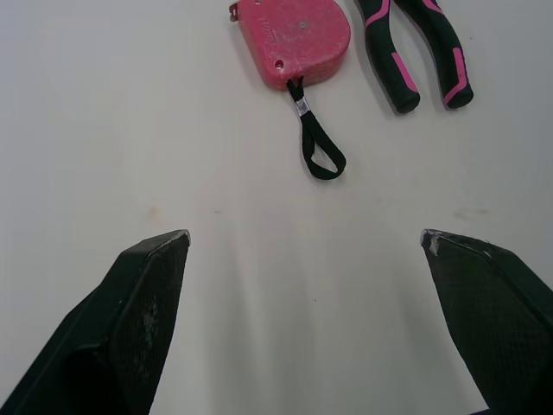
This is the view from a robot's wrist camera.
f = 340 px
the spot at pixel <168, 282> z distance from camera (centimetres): 8.2
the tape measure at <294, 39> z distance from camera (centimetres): 18.5
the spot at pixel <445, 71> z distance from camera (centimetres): 19.2
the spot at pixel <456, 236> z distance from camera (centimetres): 9.0
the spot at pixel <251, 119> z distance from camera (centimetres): 18.6
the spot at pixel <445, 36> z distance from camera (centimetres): 19.3
